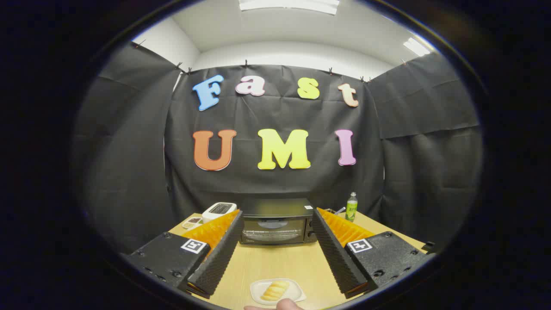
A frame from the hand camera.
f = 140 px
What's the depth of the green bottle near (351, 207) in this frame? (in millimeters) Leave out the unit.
622
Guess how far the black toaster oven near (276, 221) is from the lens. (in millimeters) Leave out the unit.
451
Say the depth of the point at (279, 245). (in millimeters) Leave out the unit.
477
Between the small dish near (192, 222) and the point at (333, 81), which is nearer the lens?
small dish near (192, 222)
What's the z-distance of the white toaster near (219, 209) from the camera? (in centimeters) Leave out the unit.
55.2
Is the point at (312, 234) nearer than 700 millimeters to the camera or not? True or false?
true
